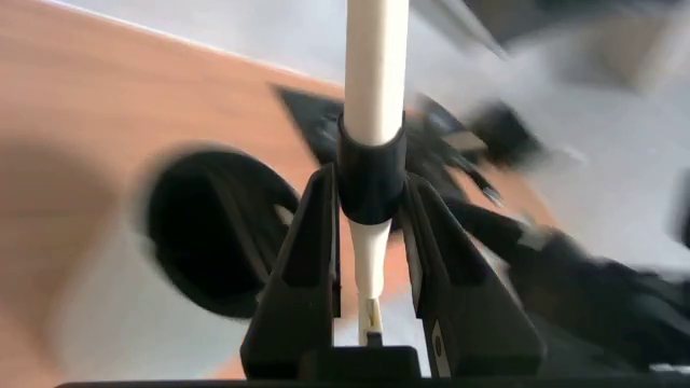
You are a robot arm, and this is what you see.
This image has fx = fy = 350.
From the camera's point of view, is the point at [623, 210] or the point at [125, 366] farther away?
The point at [623, 210] is further.
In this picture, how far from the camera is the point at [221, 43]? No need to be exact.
The camera is 28 in from the point at [221, 43].
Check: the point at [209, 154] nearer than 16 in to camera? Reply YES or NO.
YES.
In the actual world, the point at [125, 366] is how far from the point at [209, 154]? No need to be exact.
My estimate is 6 in.
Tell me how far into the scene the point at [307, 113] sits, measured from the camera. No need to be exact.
Roughly 32 in.
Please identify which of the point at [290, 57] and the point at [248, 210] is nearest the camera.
Closer: the point at [248, 210]
